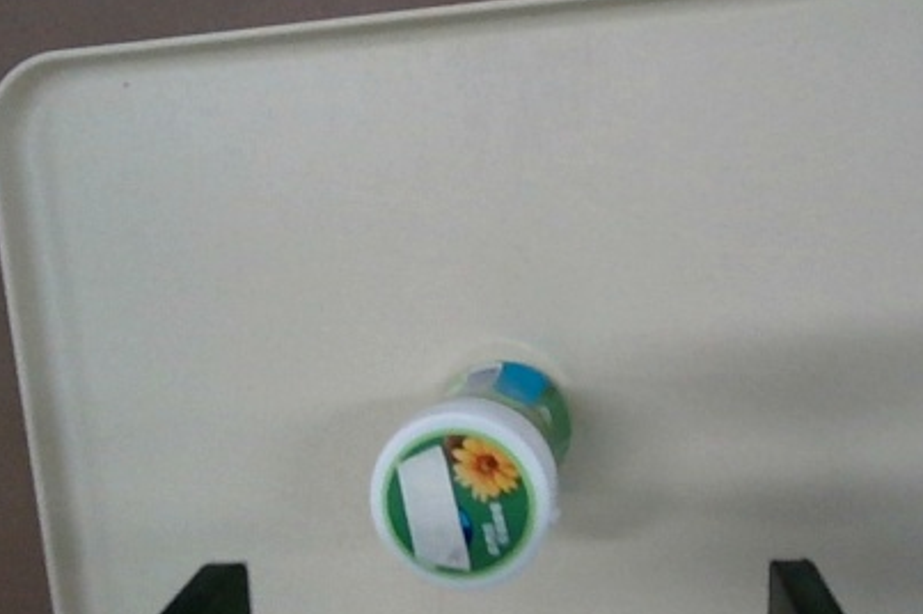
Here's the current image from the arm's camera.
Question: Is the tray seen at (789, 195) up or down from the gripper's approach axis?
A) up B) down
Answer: A

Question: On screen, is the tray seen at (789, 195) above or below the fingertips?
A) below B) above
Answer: B

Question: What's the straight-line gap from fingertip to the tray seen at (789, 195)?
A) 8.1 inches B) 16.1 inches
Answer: A

